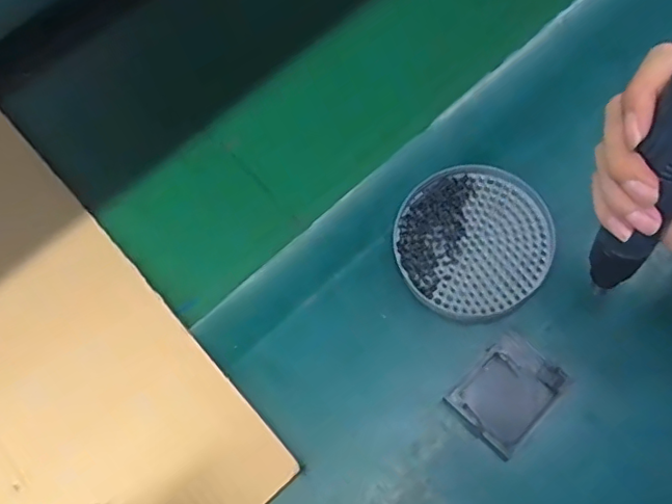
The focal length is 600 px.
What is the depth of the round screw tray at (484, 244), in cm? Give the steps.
Endpoints: (392, 244), (555, 244)
Real size: about 12.1 cm
Size in pixels = 555 - 392 = 163 px
Distance from the camera = focal length * real size / size in pixels = 600 * 12.1 / 163 = 44.5 cm
